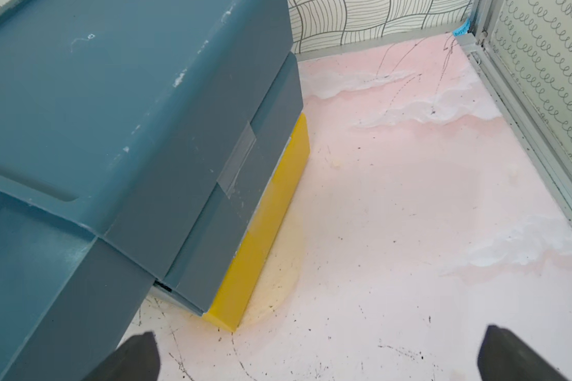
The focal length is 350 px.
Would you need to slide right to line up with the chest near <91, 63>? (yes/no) no
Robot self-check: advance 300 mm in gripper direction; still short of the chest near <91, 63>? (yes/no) no
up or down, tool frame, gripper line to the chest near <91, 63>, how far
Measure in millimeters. up: 39 mm
